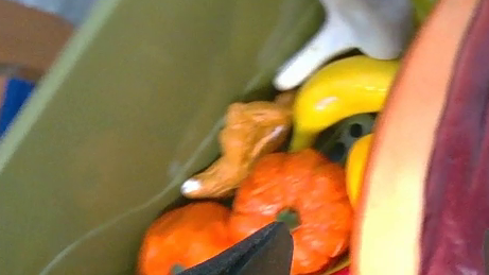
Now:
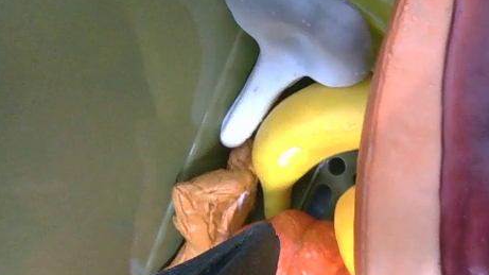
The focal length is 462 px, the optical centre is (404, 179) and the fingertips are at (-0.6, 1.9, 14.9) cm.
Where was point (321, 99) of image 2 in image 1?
[363, 65]
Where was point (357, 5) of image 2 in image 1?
out of view
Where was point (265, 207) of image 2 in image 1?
[292, 145]
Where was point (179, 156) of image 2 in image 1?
[239, 84]
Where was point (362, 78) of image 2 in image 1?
[398, 54]
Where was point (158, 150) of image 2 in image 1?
[224, 77]
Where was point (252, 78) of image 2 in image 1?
[314, 39]
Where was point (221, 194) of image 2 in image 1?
[265, 118]
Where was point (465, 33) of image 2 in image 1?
[480, 29]
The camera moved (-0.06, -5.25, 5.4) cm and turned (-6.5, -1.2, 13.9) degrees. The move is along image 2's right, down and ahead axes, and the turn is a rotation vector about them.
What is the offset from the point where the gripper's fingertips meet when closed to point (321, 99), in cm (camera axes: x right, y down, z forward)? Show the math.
Same point in image 1: (363, 65)
Lens distortion: small
Without the rotation = (363, 65) rotated by (6.5, 1.2, -13.9) degrees = (338, 21)
Disparity in y = 21 - 99 = -78 px
Pixels from centre = 21 - 179 = -158 px
Depth = (focal length * move down - pixels from centre * move ahead) / disparity = (462 * (-5.25) - (-158) * 5.4) / (-78) = (-2425.5 - (-853.2)) / (-78) = -1572.3 / (-78) = 20.2 cm
Right of the camera = (x - centre x) * depth / focal length = (321 - 404) * 20.2 / 462 = -3.6 cm
Down from the camera = (y - centre y) * depth / focal length = (99 - 179) * 20.2 / 462 = -3.5 cm
From the fingertips = (right, down, depth) - fingertips = (-3.6, -3.5, 20.2) - (-0.6, 1.9, 14.9) = (-3.0, -5.4, 5.3) cm
Would closing now pinch that exact spot? no
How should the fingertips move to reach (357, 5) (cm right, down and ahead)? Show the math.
Same point in image 1: out of view, so can't triangulate
Depth by eye ~ 16.8 cm
Right of the camera = (x - centre x) * depth / focal length = (357 - 404) * 16.8 / 462 = -1.7 cm
Down from the camera = (y - centre y) * depth / focal length = (5 - 179) * 16.8 / 462 = -6.3 cm
From the fingertips = (right, down, depth) - fingertips = (-1.7, -6.3, 16.8) - (-0.6, 1.9, 14.9) = (-1.1, -8.2, 1.9) cm
Would closing now pinch that exact spot? no
